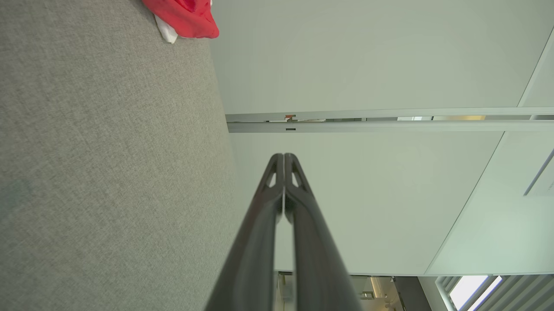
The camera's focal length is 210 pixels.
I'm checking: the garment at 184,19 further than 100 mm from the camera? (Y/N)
Y
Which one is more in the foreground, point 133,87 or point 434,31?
point 133,87
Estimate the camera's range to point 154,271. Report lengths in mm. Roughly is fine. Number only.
211
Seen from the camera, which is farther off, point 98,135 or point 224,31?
point 224,31
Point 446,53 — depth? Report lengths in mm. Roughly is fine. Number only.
579
